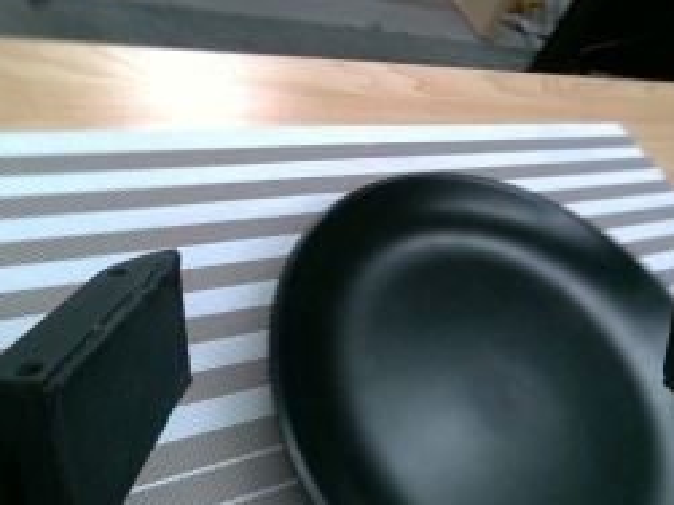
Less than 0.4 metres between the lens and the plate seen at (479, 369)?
Yep
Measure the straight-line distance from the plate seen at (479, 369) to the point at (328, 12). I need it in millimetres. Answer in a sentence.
Between the plate seen at (479, 369) and the point at (328, 12), the distance is 1610 millimetres.
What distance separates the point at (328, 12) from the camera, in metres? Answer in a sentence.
The camera sees the point at (328, 12) at a depth of 1.68 metres.
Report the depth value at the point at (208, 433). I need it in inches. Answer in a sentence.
The depth of the point at (208, 433) is 8 inches.
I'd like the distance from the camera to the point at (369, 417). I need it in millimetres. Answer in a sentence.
From the viewpoint of this photo, the point at (369, 417) is 223 millimetres away.
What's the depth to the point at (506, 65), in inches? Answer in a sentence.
Seen from the camera, the point at (506, 65) lies at a depth of 72 inches.
